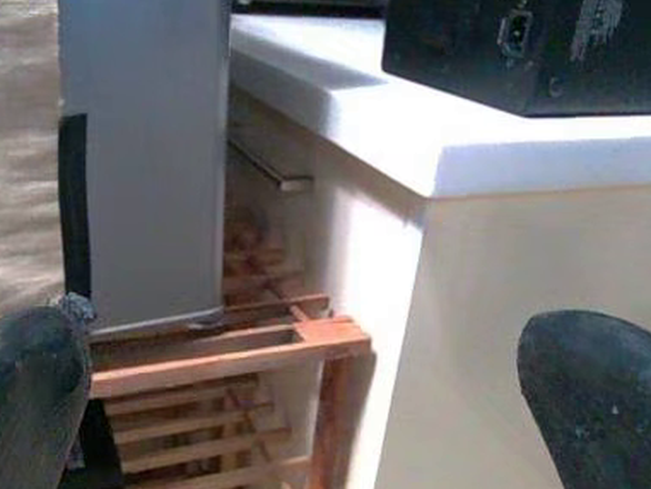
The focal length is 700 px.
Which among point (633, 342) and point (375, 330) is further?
point (375, 330)

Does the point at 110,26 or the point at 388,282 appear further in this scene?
the point at 388,282

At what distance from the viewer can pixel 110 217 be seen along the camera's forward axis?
0.410m

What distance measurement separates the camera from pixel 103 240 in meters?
0.414

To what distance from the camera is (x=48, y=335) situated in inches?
3.22

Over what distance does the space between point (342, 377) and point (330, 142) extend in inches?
7.15

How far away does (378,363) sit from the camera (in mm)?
527

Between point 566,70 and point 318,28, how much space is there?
17.22 inches

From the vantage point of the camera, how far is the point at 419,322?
1.631ft

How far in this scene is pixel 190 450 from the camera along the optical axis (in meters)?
0.606

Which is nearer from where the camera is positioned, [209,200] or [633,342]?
[633,342]

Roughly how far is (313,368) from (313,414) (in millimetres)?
42

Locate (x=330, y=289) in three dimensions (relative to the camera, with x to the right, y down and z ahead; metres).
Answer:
(0.003, 0.038, 0.577)

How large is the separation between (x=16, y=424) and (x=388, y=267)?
0.437 metres

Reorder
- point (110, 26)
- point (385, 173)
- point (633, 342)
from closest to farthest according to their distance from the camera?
point (633, 342), point (110, 26), point (385, 173)

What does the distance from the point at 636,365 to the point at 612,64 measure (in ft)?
1.584

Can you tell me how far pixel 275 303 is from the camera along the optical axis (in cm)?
55.3

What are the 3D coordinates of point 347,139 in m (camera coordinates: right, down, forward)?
(0.015, -0.075, 0.507)

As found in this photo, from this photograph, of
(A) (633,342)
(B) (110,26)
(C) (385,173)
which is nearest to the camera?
(A) (633,342)

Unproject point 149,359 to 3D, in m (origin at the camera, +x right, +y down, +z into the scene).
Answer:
(-0.117, 0.077, 0.453)

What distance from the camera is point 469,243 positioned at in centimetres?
48.2

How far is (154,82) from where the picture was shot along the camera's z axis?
15.34 inches

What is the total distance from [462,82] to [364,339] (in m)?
0.210
